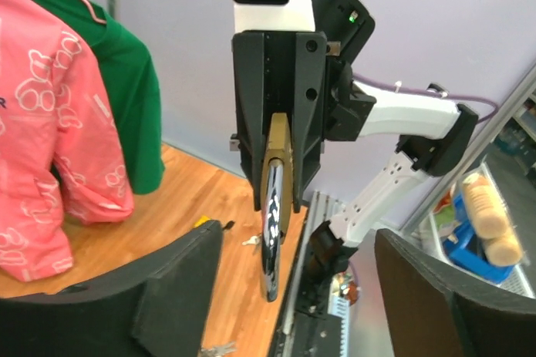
### Find the left/right offset of the curved steel shackle at pixel x=272, y=223 relative to the tips of the gripper. In inches, please. Number only. Positive means left.
0.4

### Can you tell how far the curved steel shackle at pixel x=272, y=223 is from the camera (inches)? Number only.
5.5

